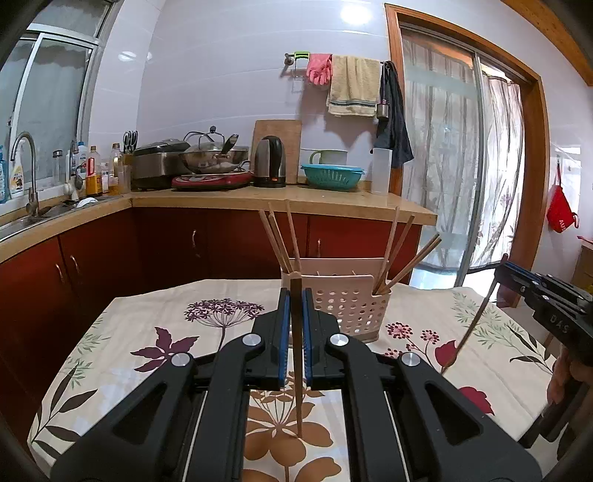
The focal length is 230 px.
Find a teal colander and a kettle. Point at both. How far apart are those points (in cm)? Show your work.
Teal colander: pixel (331, 176), depth ≈ 93.5 cm
Kettle: pixel (270, 167), depth ≈ 93.6 cm
Offset across the image ≈ 26.2 cm
Depth offset = 93.6 - 93.5 = 0.1 cm
Total distance = √(offset across the image² + depth offset²) = √(26.2² + 0.1²) = 26.2 cm
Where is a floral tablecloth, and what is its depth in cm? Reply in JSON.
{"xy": [155, 341], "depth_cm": 33.2}
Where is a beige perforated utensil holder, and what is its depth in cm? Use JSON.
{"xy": [348, 307], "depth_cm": 34.3}
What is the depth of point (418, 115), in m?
1.20
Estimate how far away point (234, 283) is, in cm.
58.8
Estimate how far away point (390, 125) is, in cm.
96.6
